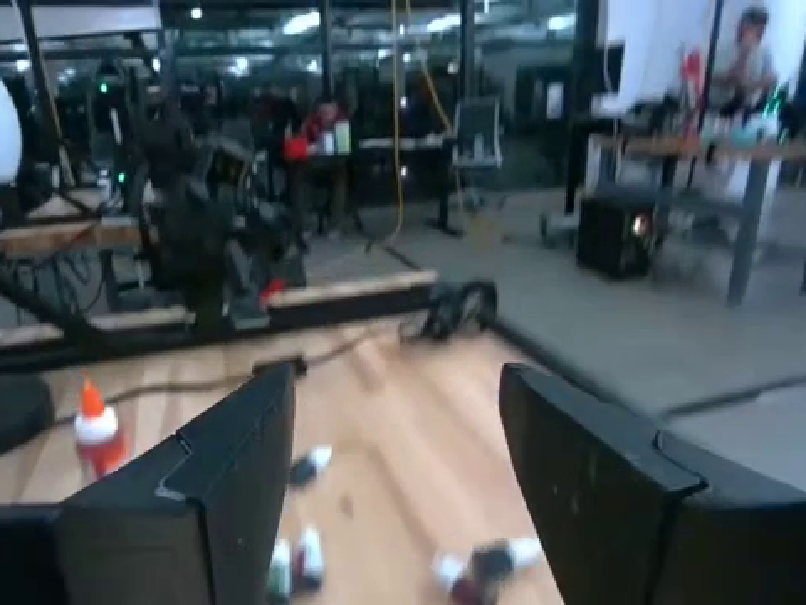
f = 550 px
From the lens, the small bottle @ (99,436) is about 15 inches away.
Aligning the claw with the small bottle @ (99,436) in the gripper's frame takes 8 inches left and 7 inches down.
